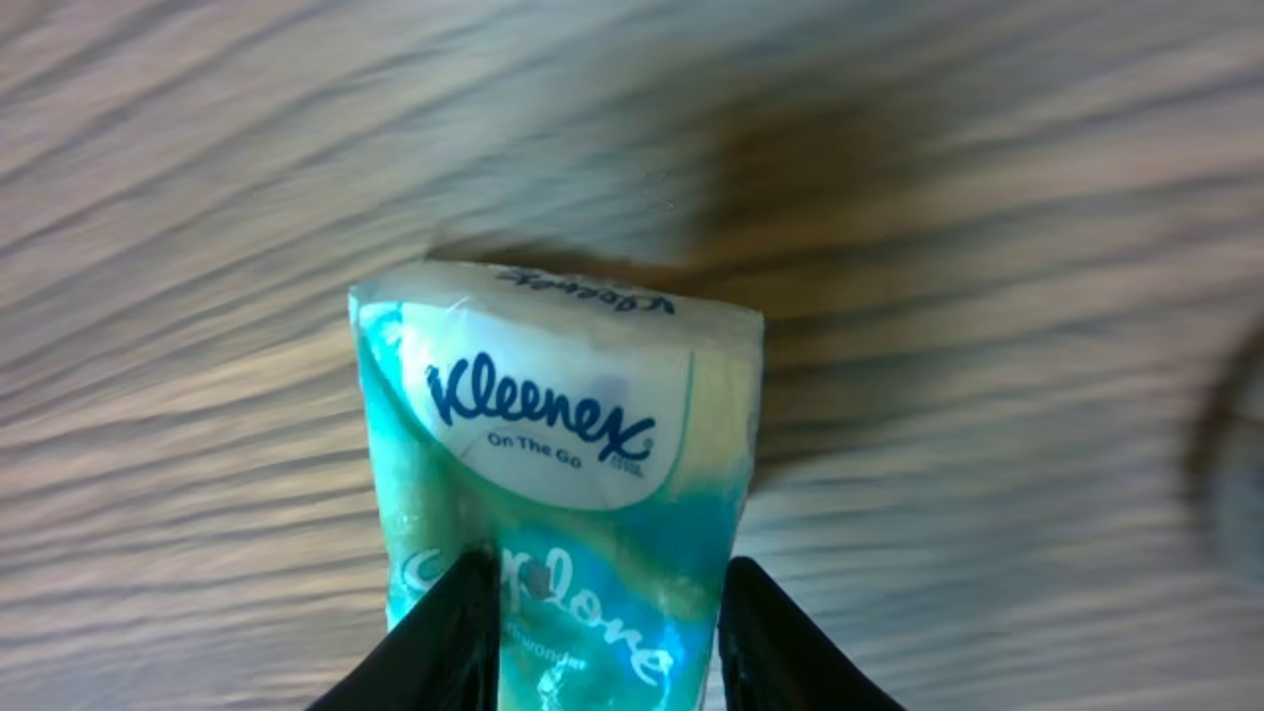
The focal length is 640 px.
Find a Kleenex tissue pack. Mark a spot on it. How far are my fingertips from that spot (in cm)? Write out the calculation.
Where the fingertips would meet: pixel (624, 587), depth: about 9.5 cm
Kleenex tissue pack: pixel (559, 386), depth: about 8.0 cm
Ahead = object depth - fingertip depth = 8.0 - 9.5 = -1.5 cm
Right of the fingertips: about -0.8 cm
Down from the fingertips: about -3.1 cm
Distance = sqrt(ahead^2 + right^2 + down^2) = sqrt((-1.5)^2 + (-0.8)^2 + (-3.1)^2) = 3.5 cm
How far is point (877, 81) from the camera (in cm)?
8.4
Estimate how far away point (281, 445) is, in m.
0.115
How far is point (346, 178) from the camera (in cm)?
9.6
